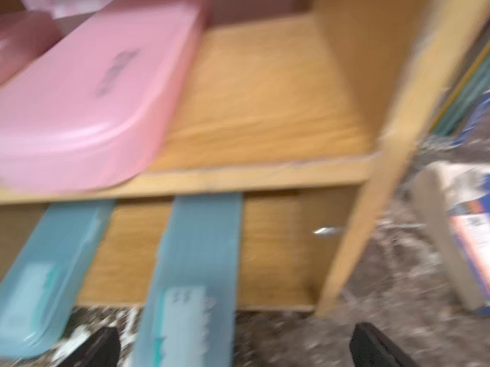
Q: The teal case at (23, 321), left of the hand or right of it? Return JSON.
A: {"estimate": "left"}
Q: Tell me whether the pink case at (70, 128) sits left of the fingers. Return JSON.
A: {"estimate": true}
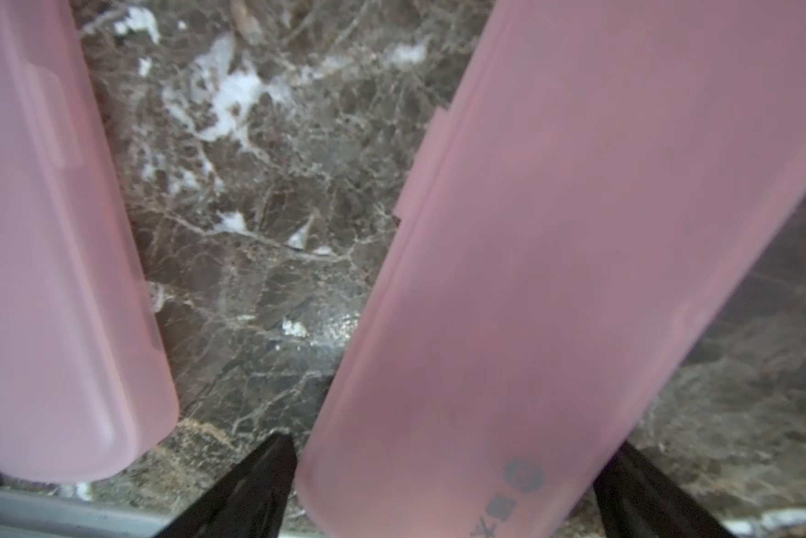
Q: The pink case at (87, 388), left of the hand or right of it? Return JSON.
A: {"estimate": "left"}
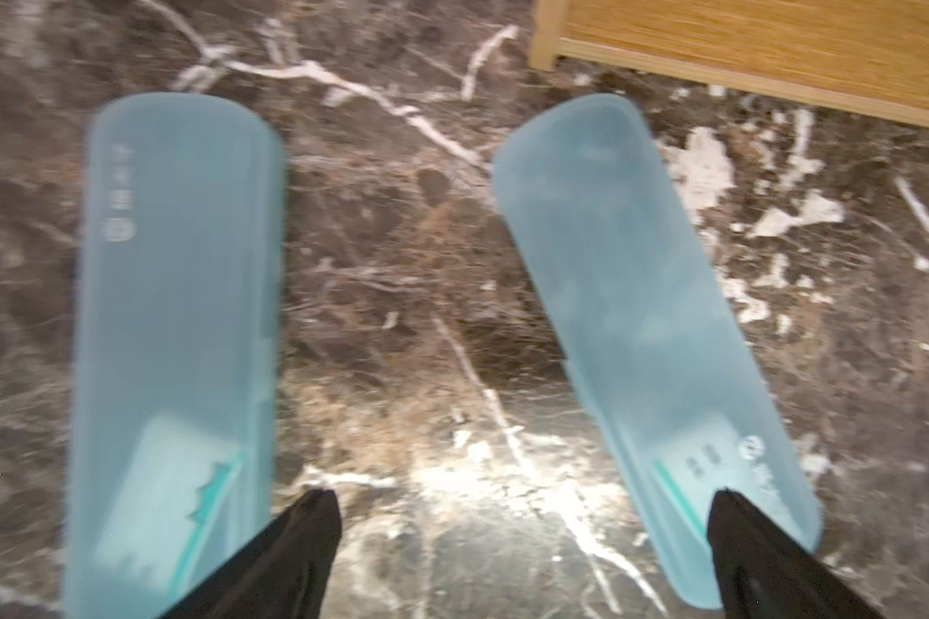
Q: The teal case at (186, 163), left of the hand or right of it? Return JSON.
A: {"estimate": "left"}
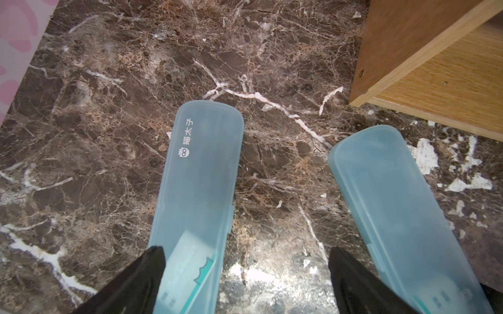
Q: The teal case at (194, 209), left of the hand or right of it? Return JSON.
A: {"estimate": "left"}
